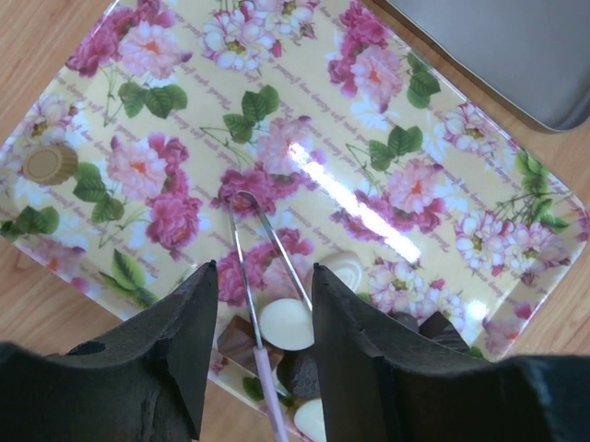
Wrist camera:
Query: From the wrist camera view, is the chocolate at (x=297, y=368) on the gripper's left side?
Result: No.
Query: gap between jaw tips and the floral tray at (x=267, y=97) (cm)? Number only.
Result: 11.7
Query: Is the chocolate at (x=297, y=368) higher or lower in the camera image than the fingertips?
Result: Lower.
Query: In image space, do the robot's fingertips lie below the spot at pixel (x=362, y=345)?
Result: No.
